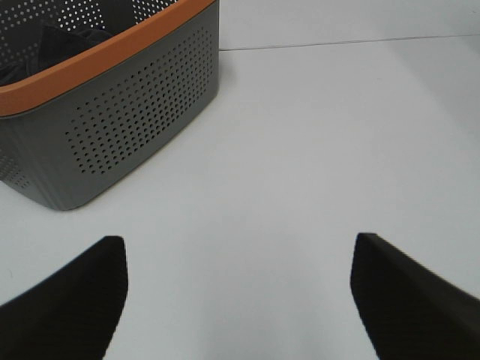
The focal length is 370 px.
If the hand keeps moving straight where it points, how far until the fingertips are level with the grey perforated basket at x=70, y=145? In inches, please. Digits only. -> 11.0
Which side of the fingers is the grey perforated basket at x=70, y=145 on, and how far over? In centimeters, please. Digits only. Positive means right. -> -17.5
